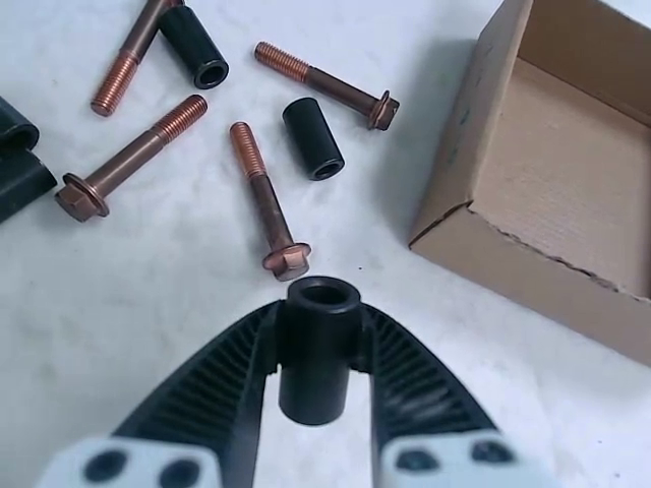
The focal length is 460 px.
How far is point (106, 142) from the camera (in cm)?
19.3
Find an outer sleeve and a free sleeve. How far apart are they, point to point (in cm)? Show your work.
Outer sleeve: at (193, 47), depth: about 20.2 cm
Free sleeve: at (314, 137), depth: about 20.3 cm
Offset across the image: about 6.6 cm
Depth offset = 20.3 - 20.2 = 0.1 cm
Straight-line distance = sqrt(offset across the image^2 + depth offset^2) = sqrt(6.6^2 + 0.1^2) = 6.6 cm
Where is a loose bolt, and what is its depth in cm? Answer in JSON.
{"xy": [265, 203], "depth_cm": 19.4}
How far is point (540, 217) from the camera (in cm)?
23.9
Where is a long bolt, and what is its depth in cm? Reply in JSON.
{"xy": [127, 158], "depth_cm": 18.3}
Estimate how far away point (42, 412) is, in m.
0.15
